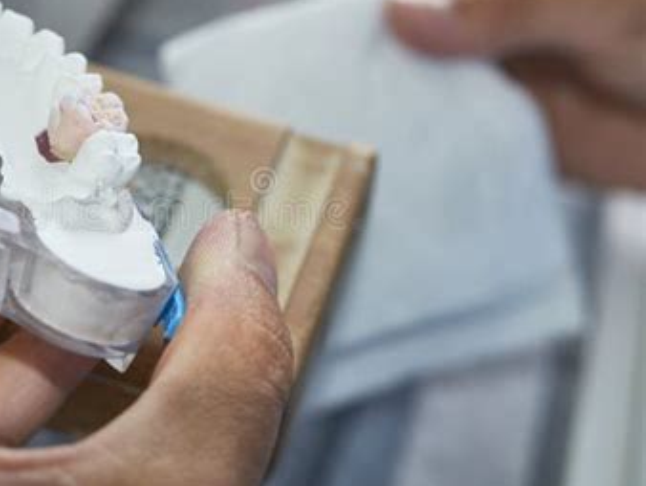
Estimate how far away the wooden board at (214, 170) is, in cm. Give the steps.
Edge pixels: (130, 75), (84, 433)
Physical size ≈ 7.4 cm
Size in the image = √((130 − 84)² + (433 − 75)²) = 361 px
Focal length ≈ 2020 px
Distance = focal length × physical size ÷ size in the image = 2020 × 7.4 ÷ 361 = 41.4 cm
